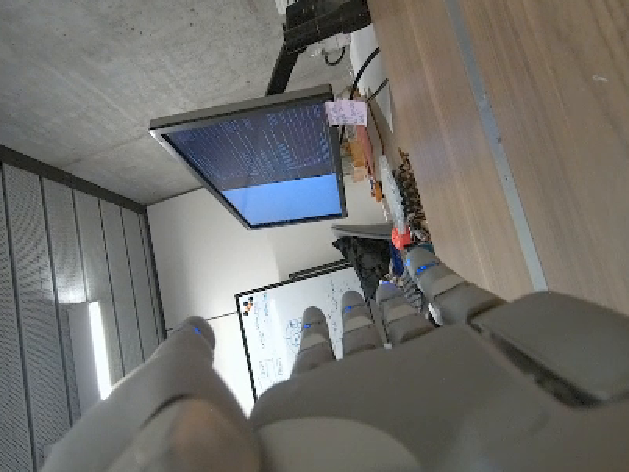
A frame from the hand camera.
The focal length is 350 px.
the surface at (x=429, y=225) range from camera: 0.51 m
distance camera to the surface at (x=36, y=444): 1.26 m
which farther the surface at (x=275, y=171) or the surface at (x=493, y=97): the surface at (x=275, y=171)
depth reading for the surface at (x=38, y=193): 1.64 m
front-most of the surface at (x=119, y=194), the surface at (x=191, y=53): the surface at (x=191, y=53)
